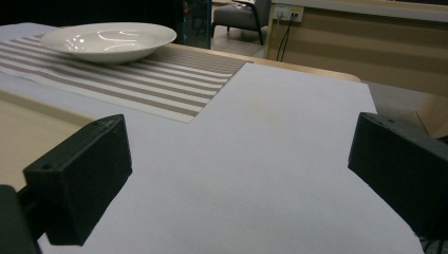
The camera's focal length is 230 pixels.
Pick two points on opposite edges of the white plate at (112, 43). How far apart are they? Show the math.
Actual size ≈ 18.2 cm
Opposite edges: (46, 46), (172, 40)
Size in the image = sqrt((172 - 46)^2 + (46 - 40)^2) = 126 px
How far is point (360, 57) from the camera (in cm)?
128.6
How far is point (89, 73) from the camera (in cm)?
33.9
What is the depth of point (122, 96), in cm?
28.6
